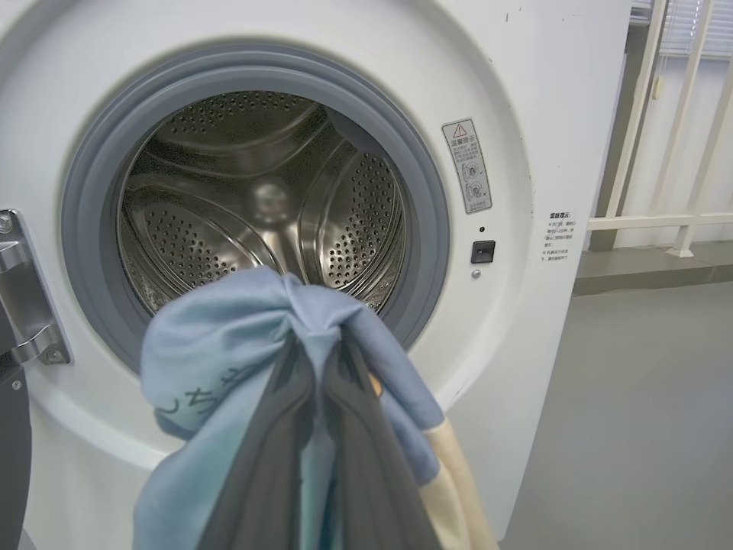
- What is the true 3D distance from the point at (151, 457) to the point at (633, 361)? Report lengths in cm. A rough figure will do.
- ~106cm
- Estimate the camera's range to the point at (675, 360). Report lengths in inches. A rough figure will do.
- ~39in
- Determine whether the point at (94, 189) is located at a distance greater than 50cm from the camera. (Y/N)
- N
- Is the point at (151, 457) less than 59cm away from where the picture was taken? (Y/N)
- Y
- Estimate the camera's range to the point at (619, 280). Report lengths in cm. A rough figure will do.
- ~137cm
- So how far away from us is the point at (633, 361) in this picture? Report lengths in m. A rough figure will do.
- ~0.98m
